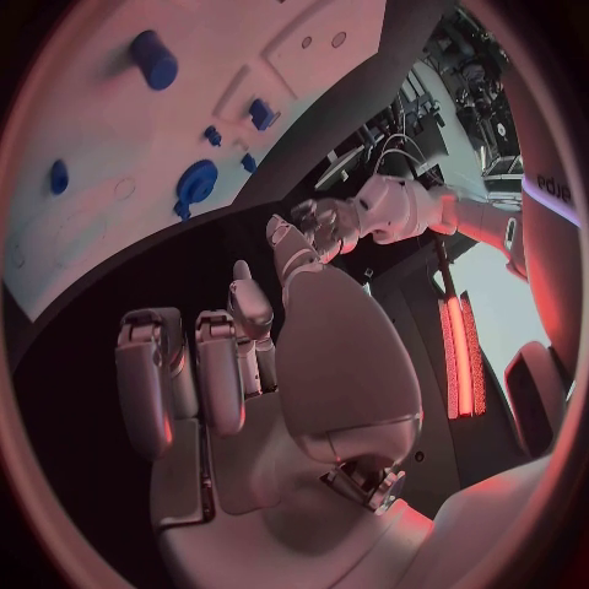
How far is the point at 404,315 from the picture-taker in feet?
5.871

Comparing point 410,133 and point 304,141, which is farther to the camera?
point 410,133

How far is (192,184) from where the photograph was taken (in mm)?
169

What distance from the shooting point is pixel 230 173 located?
0.241 meters

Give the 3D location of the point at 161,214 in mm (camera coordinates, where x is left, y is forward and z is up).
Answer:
(176, 176, 88)

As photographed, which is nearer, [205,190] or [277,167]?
[205,190]

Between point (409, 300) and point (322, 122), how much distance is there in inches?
88.33

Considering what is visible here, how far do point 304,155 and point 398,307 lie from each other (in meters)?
2.150

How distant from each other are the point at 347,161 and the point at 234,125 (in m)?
1.637

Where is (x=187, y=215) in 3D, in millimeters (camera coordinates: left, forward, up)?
(149, 201, 92)

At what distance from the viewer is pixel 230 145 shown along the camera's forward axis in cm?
18.0

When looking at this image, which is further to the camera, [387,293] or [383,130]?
[387,293]

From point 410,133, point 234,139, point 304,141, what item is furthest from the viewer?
point 410,133

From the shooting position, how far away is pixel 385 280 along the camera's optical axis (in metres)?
2.597

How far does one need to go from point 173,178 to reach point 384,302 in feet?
8.547

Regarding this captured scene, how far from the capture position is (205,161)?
0.165m

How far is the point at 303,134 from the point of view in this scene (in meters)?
0.299

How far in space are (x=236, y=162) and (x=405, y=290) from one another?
2.554 m

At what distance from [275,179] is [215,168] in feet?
0.993

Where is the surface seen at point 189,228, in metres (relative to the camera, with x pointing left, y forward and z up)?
(0.221, 0.313, 0.116)

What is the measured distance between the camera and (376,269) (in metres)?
2.819

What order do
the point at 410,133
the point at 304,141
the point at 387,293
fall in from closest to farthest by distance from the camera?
the point at 304,141 → the point at 410,133 → the point at 387,293

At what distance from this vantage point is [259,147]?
0.238 meters
